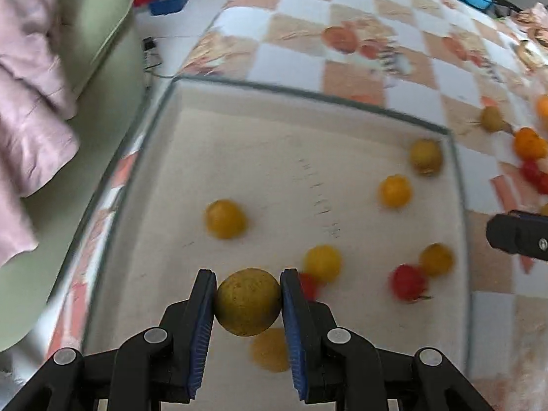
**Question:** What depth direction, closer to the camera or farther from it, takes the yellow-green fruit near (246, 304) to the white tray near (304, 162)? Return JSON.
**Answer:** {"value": "farther"}

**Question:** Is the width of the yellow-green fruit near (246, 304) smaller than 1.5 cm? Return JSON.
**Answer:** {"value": false}

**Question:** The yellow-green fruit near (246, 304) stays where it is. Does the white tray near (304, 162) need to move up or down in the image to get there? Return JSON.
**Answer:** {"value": "down"}

